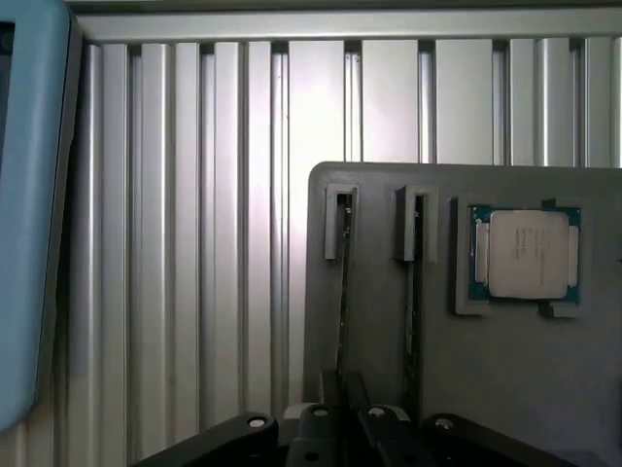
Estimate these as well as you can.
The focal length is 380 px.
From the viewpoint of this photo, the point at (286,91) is 20.9 cm away.
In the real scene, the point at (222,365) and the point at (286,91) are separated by 15.3 cm, point to point.
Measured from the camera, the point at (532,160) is 20.3 cm away.
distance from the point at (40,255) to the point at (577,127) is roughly 27.9 cm
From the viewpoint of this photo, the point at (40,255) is 17.7 cm away.
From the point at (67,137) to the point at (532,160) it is 24.1 cm.
